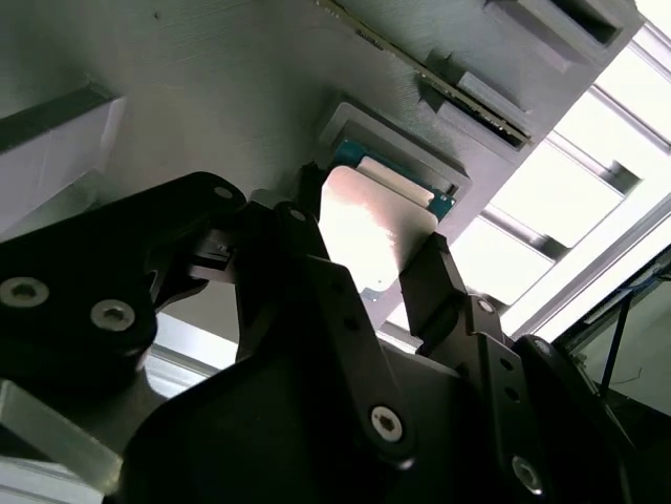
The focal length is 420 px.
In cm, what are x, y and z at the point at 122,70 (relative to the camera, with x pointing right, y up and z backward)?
(-7.2, 6.1, -13.8)

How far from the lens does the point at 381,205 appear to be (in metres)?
0.144

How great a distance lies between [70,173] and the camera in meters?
0.140

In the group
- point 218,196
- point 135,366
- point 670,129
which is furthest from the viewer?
point 670,129

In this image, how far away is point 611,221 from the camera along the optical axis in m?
0.181

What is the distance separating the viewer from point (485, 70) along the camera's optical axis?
14.1cm

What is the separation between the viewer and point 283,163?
156 millimetres

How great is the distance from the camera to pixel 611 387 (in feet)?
4.263

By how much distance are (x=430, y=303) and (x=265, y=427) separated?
0.273ft

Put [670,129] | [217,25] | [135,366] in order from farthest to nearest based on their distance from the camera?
[670,129] > [217,25] > [135,366]

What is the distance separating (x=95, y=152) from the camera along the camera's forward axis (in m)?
0.152

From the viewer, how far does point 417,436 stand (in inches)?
2.55

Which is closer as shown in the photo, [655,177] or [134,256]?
[134,256]

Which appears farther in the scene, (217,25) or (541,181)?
(541,181)

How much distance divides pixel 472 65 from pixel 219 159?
9.6 cm

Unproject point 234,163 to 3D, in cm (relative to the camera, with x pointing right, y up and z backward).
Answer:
(-3.8, 3.4, -15.6)

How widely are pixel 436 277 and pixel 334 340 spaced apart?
0.238 ft

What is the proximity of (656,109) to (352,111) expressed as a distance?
11.7cm

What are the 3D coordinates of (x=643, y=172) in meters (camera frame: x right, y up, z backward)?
(0.127, 0.033, -0.169)

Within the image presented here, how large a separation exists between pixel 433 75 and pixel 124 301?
0.105 meters

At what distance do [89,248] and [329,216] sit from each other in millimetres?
82

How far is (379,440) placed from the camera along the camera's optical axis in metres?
0.060

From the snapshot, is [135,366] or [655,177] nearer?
[135,366]
